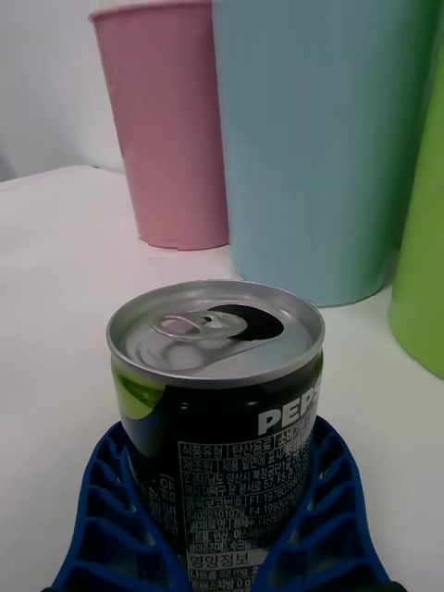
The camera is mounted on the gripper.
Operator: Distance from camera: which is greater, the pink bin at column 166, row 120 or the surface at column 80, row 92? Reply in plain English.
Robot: Comparing the surface at column 80, row 92 and the pink bin at column 166, row 120, the more distant object is the surface at column 80, row 92.
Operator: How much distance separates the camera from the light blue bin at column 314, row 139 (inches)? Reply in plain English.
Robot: Looking through the camera, the light blue bin at column 314, row 139 is about 8.9 in away.
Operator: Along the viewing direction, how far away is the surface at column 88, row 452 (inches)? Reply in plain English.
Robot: Relative to the camera, the surface at column 88, row 452 sits at a depth of 7.9 in.
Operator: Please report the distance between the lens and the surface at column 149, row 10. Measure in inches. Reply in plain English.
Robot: Seen from the camera, the surface at column 149, row 10 lies at a depth of 11.1 in.
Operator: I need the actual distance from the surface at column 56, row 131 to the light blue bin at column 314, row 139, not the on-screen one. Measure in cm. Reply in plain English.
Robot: The real-world distance between the surface at column 56, row 131 and the light blue bin at column 314, row 139 is approximately 81.6 cm.
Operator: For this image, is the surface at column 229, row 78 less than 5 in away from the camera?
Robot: no
